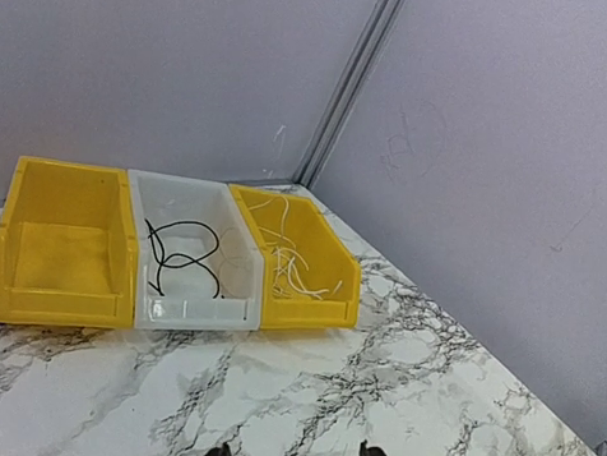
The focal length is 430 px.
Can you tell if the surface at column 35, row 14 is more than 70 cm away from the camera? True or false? False.
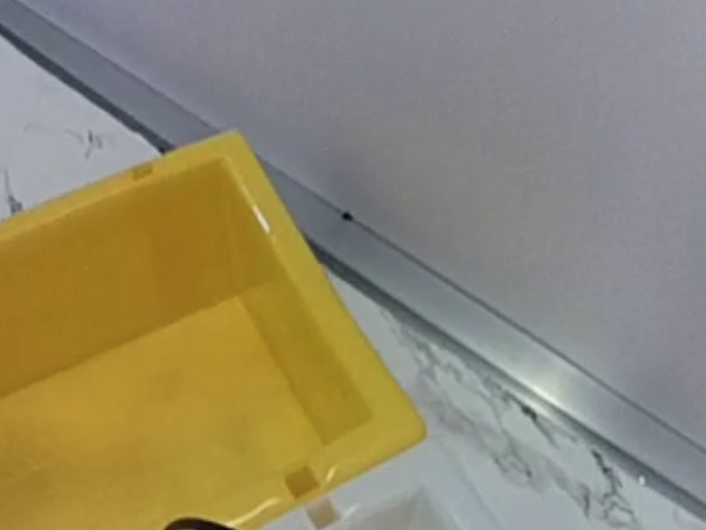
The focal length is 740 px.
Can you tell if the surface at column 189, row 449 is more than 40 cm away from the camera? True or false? False.
